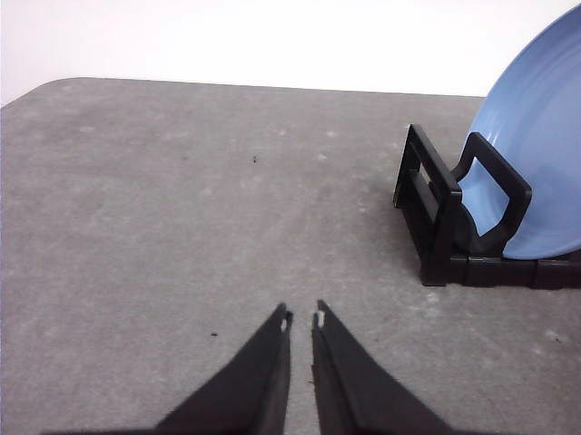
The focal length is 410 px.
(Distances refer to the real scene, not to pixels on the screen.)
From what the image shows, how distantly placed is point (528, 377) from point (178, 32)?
0.656 m

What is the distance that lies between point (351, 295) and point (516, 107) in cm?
23.3

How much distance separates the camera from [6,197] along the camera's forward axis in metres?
0.375

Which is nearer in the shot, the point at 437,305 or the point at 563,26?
the point at 437,305

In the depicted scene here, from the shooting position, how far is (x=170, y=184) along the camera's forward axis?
409mm

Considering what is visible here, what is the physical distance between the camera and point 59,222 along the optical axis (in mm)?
345

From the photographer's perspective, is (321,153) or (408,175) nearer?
(408,175)

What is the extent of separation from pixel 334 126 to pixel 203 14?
28.3cm

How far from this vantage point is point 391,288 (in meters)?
0.300

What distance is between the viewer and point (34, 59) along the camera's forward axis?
0.680m

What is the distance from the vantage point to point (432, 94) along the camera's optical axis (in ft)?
2.351

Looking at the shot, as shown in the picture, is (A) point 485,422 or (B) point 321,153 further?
(B) point 321,153

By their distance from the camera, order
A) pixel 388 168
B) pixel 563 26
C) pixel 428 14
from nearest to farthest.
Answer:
1. pixel 563 26
2. pixel 388 168
3. pixel 428 14

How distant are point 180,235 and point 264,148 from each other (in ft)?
0.629

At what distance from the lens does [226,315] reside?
0.269 metres

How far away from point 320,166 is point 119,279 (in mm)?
248

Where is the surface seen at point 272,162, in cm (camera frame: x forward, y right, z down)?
(46.2, -3.3, -6.1)

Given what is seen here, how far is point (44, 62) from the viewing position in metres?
0.683

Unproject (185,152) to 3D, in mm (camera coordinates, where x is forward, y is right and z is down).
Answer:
(471, -133, -74)

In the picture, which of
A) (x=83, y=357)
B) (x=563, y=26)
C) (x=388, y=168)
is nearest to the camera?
(x=83, y=357)

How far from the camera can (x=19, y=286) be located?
28.2 centimetres

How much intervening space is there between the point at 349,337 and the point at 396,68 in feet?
2.179

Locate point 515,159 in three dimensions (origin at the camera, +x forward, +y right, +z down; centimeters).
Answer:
(36.2, 18.5, -5.0)
